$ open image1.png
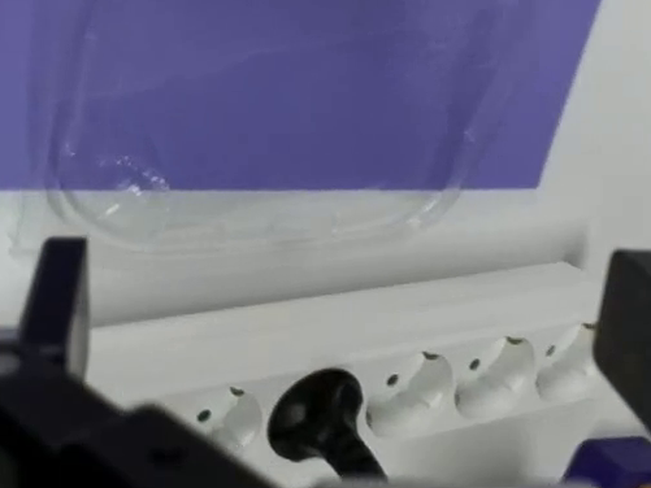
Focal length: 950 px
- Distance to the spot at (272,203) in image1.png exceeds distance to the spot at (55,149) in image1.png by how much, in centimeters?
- 6.2 cm, approximately.
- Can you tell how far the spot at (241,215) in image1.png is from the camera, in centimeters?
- 35.3 cm, roughly.
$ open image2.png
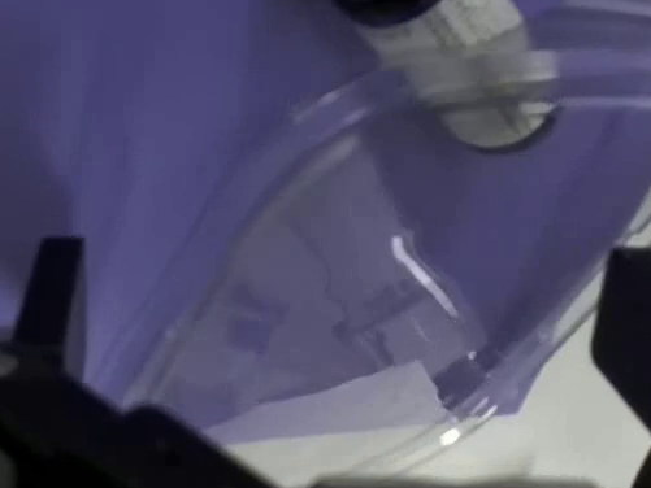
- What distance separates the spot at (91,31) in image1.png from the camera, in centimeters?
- Depth: 28.3 cm.
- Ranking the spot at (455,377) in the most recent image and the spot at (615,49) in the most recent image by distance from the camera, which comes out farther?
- The spot at (455,377) in the most recent image is further.
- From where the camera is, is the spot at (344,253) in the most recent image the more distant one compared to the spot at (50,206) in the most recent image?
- yes
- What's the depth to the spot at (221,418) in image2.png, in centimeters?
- I'd estimate 22.6 cm.
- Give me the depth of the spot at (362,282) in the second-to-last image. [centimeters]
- Depth: 40.4 cm.
